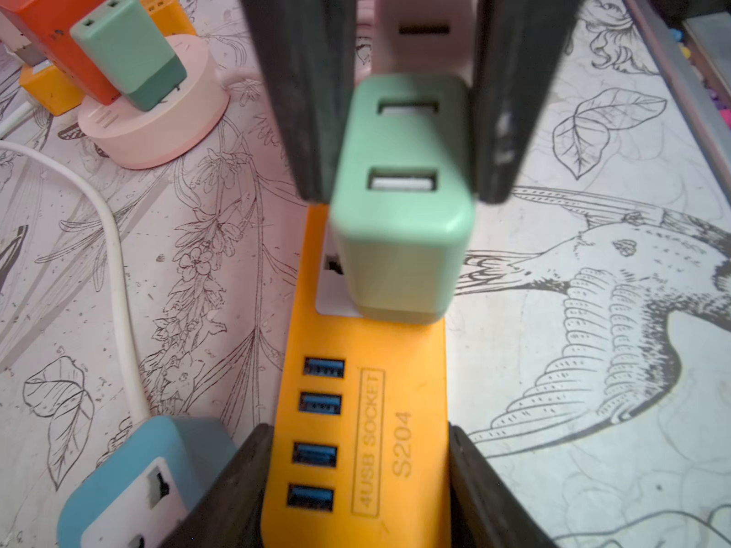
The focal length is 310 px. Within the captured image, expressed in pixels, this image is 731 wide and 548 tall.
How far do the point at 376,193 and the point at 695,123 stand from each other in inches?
7.69

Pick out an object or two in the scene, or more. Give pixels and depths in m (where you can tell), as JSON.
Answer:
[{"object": "orange power strip", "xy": [362, 428], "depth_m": 0.081}, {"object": "blue socket cube", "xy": [135, 475], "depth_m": 0.099}, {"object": "mint-green plug", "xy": [401, 222], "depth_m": 0.055}, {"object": "white cable", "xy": [117, 265]}]

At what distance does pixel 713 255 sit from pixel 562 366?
0.254 ft

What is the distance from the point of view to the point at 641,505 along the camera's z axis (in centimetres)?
10.2

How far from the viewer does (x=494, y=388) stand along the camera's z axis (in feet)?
0.402

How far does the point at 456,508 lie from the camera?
79mm

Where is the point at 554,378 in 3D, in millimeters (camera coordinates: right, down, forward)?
(73, 37, 120)

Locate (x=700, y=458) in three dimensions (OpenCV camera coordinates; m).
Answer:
(0.110, 0.056, 0.104)

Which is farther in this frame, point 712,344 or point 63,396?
point 63,396

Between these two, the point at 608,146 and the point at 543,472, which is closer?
the point at 543,472

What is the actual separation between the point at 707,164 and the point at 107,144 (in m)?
0.334

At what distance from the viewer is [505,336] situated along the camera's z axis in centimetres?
12.9

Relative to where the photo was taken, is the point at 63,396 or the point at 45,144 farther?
the point at 45,144

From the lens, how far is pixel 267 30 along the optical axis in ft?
0.144

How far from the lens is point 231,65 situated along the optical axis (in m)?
0.253

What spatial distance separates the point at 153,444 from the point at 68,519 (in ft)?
0.110

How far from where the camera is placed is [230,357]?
14.8 cm

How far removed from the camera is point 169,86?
199 mm
